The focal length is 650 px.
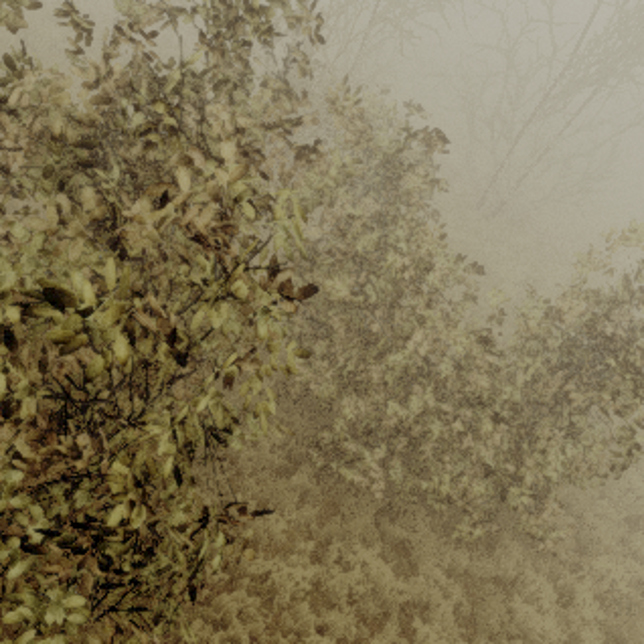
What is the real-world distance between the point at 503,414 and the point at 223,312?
5818 millimetres

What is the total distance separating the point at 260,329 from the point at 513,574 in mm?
7889

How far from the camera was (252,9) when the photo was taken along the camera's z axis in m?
5.01

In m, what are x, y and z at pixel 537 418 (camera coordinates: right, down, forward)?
(2.78, 1.23, 8.74)

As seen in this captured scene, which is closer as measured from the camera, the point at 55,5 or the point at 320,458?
the point at 320,458

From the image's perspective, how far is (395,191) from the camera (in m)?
9.04

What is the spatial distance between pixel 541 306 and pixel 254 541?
479 centimetres

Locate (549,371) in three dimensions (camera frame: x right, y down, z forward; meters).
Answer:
(2.92, 0.62, 8.67)

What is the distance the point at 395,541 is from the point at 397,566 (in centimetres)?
34

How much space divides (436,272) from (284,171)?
89.2 inches

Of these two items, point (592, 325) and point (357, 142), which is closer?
point (357, 142)

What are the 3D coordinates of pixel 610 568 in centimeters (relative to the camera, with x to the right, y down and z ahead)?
(429, 366, 1021)

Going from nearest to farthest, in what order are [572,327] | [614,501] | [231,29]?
[231,29] → [572,327] → [614,501]

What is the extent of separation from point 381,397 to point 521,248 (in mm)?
10800

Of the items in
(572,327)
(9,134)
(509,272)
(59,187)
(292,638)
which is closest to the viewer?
(59,187)

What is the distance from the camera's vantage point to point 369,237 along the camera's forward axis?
8.09 m

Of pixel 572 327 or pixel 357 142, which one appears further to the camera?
pixel 572 327

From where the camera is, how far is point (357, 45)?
83.5ft

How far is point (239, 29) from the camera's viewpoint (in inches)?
208

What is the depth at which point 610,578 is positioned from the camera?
1009cm

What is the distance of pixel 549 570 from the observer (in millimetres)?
10445

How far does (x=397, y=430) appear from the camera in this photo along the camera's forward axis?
907 cm

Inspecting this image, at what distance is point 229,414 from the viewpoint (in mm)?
5283
